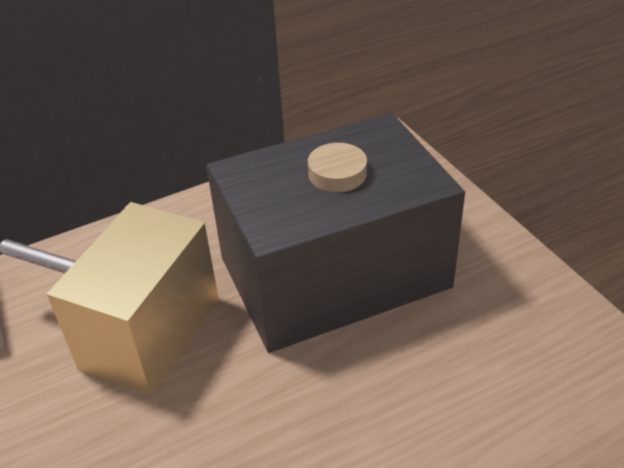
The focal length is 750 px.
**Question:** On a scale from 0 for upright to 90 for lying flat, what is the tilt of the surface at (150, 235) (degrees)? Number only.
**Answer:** 90

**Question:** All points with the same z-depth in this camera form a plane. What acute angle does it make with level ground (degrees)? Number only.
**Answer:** 47

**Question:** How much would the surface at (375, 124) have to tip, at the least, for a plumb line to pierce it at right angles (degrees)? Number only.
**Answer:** 0

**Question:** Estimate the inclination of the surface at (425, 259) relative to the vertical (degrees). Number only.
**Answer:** 0

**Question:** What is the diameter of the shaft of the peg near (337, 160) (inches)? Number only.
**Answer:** 1

